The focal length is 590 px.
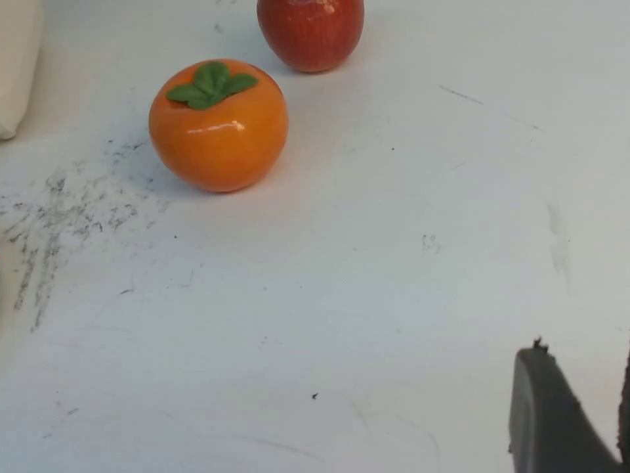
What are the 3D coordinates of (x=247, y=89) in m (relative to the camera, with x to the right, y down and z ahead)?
(-0.039, -0.086, 0.353)

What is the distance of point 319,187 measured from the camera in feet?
1.21

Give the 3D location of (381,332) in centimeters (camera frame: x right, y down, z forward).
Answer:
(3.2, 4.5, 28.0)

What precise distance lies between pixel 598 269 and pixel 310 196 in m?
0.17

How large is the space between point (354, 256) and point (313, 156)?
0.331ft

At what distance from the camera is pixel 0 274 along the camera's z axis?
353 millimetres

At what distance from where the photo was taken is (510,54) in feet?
1.49

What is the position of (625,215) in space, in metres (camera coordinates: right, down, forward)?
(0.166, -0.011, 0.310)

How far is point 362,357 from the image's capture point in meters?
0.27

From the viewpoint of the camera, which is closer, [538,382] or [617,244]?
[538,382]

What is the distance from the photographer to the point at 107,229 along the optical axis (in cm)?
37.0

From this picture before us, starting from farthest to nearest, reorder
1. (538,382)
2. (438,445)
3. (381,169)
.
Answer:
(381,169)
(438,445)
(538,382)

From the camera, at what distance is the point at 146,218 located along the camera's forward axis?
0.37 meters

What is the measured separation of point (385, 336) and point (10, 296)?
0.688 feet

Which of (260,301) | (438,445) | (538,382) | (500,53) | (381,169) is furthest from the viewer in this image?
(500,53)

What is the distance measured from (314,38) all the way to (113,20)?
0.931 feet

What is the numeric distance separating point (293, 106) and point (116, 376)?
0.788ft

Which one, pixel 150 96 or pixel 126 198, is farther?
pixel 150 96

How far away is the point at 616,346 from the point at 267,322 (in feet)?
0.53

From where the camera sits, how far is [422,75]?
45.2cm

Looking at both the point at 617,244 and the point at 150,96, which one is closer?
the point at 617,244

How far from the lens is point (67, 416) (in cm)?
27.4

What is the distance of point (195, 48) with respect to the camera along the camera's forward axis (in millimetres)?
544
